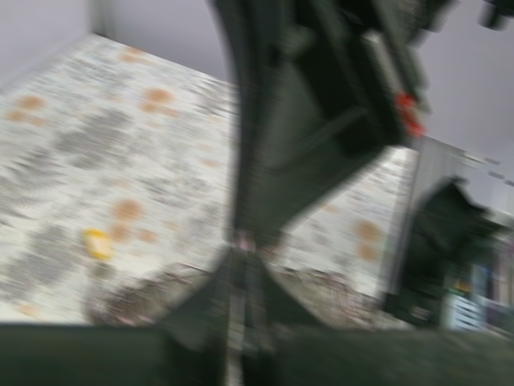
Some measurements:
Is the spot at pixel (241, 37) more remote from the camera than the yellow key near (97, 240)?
No.

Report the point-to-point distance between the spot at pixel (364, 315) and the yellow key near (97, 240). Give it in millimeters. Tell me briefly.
It's about 358 mm.

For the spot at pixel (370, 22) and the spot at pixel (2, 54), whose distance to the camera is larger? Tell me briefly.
That would be the spot at pixel (2, 54).

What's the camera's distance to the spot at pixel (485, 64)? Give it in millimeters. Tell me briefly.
I'd say 667 mm.

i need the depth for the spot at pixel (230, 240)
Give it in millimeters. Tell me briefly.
Close to 165 mm.

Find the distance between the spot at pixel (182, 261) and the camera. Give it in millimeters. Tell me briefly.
It's about 517 mm away.

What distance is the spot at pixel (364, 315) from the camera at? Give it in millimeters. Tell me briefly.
About 500 mm.

